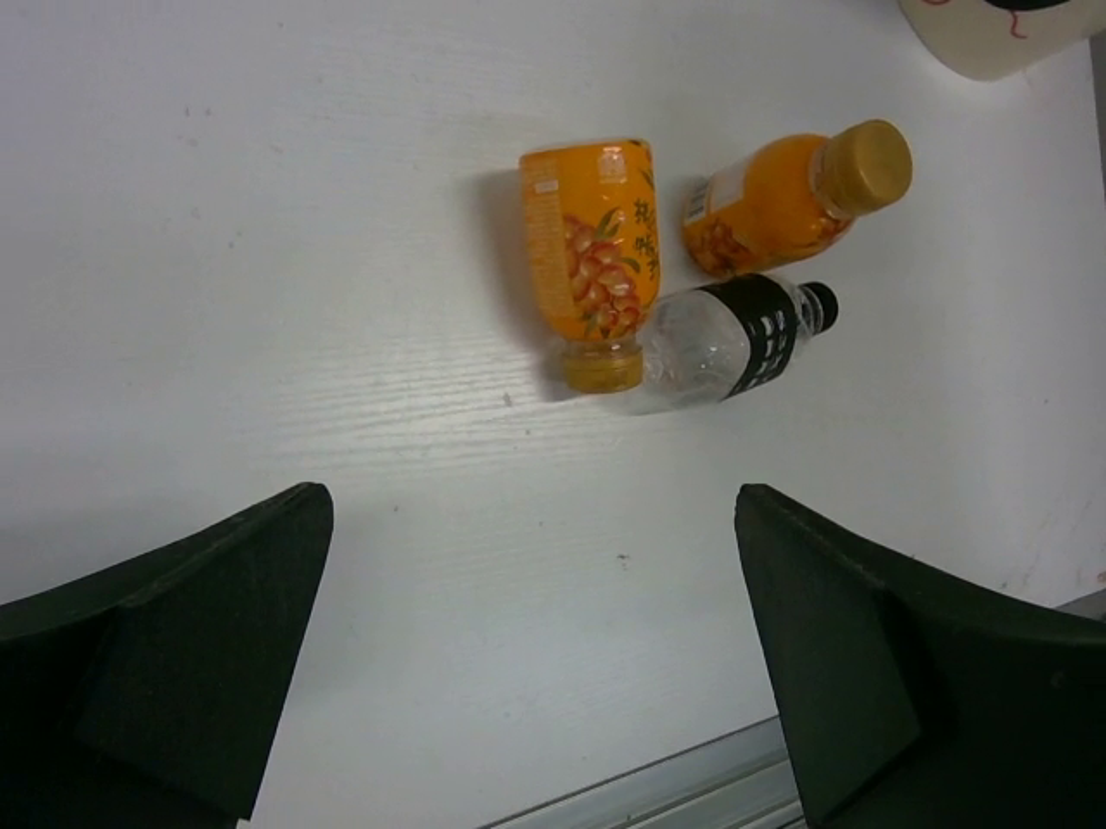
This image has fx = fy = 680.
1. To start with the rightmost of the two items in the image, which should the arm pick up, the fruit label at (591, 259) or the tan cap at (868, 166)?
the tan cap
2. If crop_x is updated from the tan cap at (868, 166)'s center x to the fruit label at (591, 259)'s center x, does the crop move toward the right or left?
left
